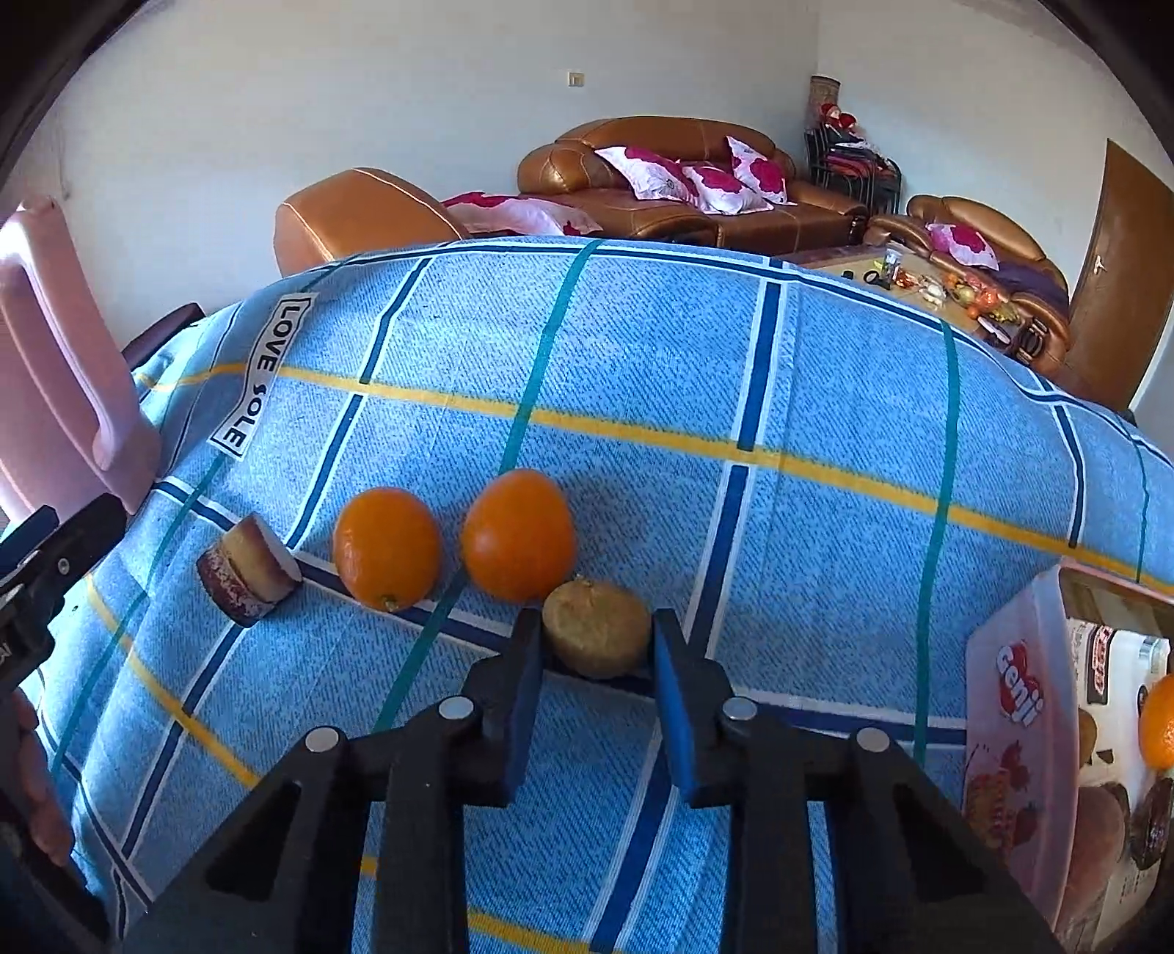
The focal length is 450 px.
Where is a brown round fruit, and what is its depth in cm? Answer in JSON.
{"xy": [596, 624], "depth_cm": 10.7}
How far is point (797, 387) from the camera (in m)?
0.141
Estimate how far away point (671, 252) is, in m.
0.162
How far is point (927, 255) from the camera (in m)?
1.871
